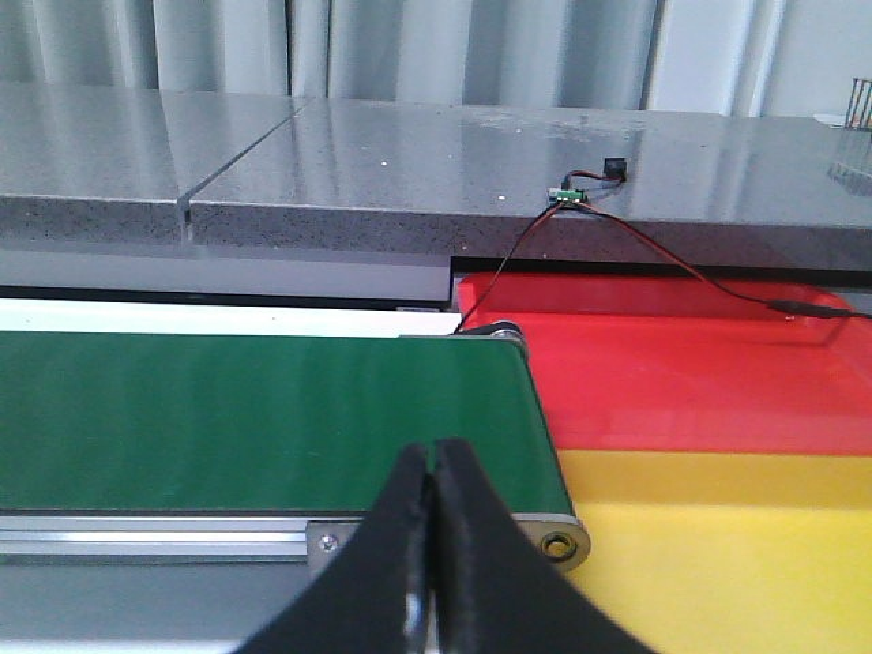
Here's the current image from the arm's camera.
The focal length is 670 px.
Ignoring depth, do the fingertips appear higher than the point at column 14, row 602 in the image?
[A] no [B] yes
B

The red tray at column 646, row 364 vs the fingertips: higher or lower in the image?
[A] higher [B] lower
A

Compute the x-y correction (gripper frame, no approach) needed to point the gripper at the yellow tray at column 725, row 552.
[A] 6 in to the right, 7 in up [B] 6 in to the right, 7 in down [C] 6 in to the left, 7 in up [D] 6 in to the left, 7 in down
B

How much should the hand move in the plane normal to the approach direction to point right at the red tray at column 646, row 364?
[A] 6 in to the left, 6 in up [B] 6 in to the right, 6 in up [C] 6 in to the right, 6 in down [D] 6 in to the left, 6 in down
C

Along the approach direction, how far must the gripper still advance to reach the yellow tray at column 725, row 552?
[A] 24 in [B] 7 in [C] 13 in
B

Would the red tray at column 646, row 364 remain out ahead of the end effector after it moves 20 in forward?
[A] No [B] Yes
A

